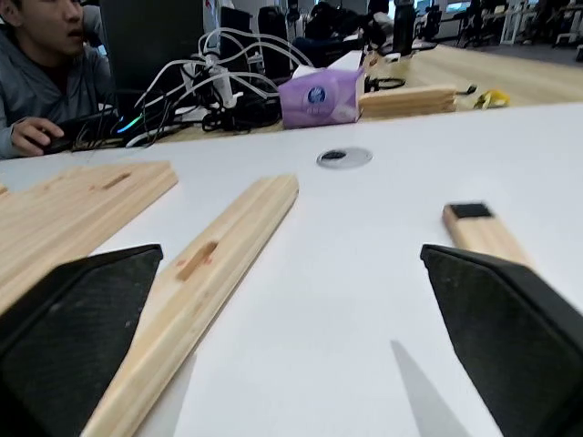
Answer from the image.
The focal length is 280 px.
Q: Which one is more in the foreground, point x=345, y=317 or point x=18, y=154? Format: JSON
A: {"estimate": "point x=345, y=317"}
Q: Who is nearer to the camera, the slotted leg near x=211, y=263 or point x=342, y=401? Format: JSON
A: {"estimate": "point x=342, y=401"}
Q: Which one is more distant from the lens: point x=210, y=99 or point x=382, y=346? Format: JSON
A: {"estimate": "point x=210, y=99"}
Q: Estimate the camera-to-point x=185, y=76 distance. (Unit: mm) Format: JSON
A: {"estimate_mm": 586}
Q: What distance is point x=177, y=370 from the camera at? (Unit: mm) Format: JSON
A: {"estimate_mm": 128}
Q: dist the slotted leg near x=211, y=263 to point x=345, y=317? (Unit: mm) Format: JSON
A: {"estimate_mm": 76}
